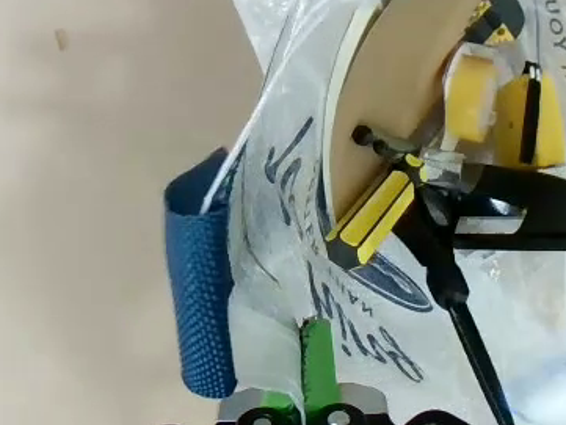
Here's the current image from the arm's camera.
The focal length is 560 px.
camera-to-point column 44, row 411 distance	35.1 cm
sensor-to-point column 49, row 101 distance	31.6 cm
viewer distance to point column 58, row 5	30.6 cm
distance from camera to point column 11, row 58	30.8 cm
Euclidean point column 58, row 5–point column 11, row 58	4.2 cm
